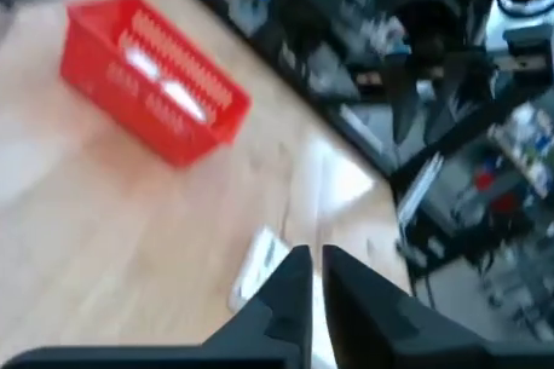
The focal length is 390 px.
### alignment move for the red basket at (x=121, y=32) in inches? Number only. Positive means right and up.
(-6.3, 2.7)

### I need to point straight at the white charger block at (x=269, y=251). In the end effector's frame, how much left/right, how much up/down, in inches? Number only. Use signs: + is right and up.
(-0.7, -4.4)

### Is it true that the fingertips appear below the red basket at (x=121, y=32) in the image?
yes

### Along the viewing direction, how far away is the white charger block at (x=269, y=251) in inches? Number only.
13.4

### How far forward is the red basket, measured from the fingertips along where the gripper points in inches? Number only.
11.9

